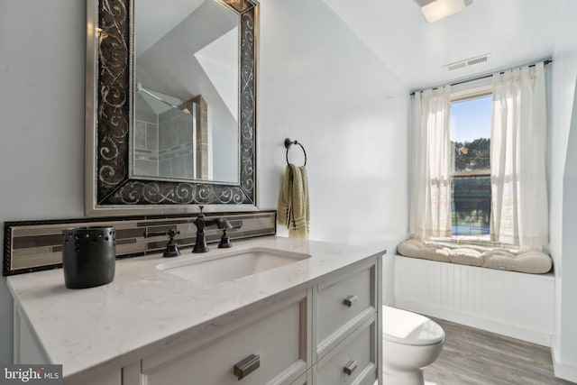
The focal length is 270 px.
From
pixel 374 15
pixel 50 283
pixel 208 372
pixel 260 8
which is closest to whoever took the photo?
pixel 208 372

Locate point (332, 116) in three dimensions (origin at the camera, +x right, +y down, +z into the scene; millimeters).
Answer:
(309, -535, 1936)

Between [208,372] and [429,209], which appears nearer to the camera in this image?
[208,372]

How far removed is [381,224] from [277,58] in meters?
1.77

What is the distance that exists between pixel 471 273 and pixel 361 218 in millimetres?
1330

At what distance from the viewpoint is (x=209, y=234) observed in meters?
1.16

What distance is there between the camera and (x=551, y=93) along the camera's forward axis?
2494 mm

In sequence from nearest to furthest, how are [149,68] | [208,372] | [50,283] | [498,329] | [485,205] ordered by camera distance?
[208,372], [50,283], [149,68], [498,329], [485,205]

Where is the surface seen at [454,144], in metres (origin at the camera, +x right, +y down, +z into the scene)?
(1.88, -0.54, 3.10)

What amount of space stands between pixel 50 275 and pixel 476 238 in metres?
3.44

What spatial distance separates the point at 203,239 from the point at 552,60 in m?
3.30

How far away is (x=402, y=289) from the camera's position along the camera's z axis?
117 inches

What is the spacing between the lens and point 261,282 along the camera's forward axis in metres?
0.68

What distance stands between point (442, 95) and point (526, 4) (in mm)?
1237

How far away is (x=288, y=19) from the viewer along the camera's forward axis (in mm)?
1591

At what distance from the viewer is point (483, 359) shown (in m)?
2.05

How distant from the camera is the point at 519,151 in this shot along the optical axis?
2.59 m

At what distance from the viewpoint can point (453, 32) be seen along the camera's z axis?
2.14m

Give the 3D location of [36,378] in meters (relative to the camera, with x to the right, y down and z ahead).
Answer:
(-0.33, 0.25, 0.36)

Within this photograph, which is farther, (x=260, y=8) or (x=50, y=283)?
(x=260, y=8)

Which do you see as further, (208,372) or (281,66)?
(281,66)

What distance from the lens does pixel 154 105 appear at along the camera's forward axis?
1.00m

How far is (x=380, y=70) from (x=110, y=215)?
2535mm
